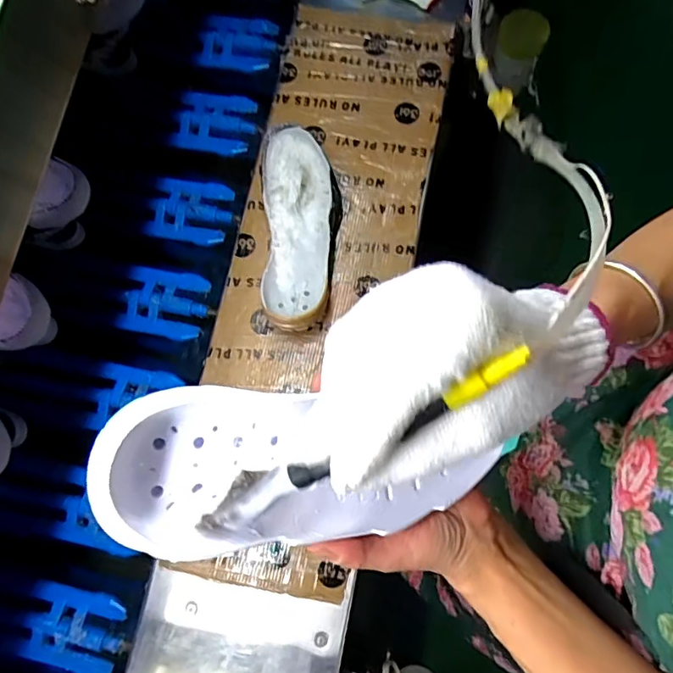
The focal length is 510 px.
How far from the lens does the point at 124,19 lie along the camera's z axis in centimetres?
68.1

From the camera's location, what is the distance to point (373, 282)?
66.4 cm

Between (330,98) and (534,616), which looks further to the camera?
(330,98)

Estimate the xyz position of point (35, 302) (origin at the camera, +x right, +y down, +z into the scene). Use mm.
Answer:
(-333, -38, 564)

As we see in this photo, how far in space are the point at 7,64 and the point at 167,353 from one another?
18.73 inches

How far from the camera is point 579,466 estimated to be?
36.1cm

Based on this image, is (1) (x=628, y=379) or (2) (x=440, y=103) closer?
(1) (x=628, y=379)

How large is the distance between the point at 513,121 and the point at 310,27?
47.3cm

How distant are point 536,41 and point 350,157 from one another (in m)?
0.36

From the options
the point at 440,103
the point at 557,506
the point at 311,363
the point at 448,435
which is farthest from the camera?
the point at 440,103

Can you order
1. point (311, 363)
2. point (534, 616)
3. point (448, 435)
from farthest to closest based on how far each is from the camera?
1. point (311, 363)
2. point (534, 616)
3. point (448, 435)

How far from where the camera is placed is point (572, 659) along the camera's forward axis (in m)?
0.30

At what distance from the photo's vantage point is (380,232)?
675 millimetres

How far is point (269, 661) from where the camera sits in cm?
58.0

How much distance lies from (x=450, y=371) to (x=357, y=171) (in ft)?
1.84

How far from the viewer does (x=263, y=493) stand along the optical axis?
0.803 ft

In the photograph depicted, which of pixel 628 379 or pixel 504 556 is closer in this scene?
pixel 504 556

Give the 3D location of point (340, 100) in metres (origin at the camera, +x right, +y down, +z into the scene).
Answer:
(0.005, -0.336, 0.726)

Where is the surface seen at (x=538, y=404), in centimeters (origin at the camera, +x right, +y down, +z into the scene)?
(8.8, 3.0, 22.3)

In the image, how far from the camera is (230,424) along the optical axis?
26.5 centimetres

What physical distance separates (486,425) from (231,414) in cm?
12.8

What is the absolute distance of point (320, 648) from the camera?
0.58 meters

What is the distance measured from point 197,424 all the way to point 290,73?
63.6cm
